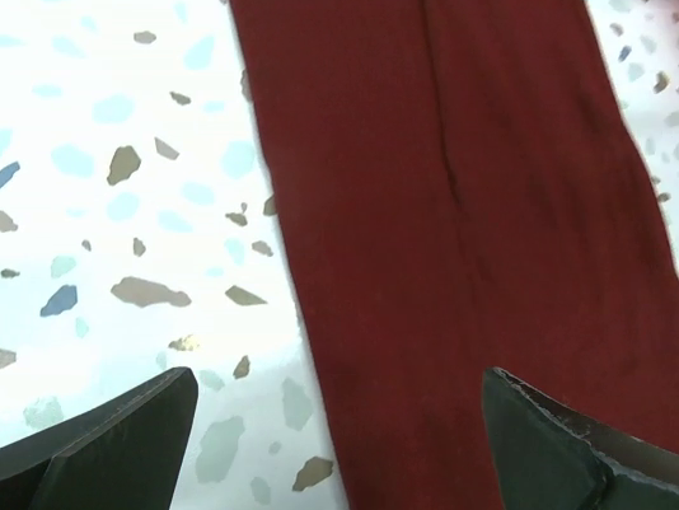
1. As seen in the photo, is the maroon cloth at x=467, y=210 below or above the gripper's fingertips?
Above
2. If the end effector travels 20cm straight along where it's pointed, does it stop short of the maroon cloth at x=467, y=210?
No
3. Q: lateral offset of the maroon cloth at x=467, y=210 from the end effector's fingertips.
0.06m right
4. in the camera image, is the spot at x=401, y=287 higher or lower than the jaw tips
Higher
